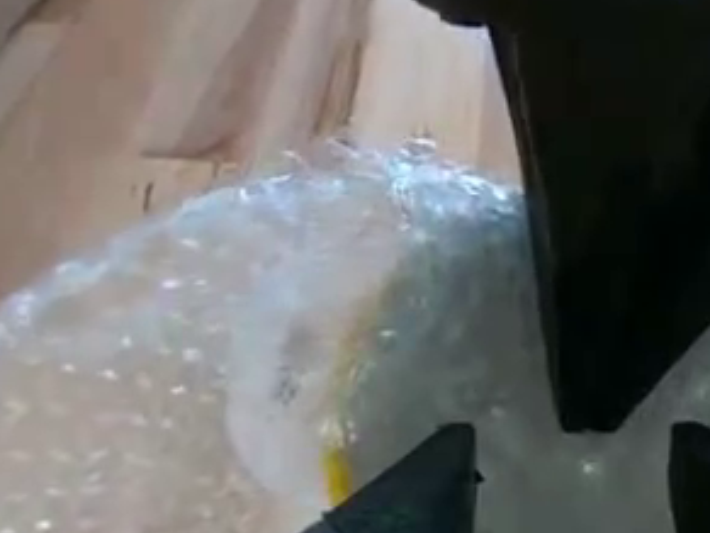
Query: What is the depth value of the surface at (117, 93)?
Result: 34.3 centimeters
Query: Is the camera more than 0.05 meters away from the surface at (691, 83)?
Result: Yep
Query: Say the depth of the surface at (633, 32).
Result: 9.8 centimeters
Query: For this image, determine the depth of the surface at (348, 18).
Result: 37.7 centimeters
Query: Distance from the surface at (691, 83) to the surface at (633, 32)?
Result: 1.1 centimeters
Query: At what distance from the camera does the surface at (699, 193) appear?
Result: 11.0 centimeters
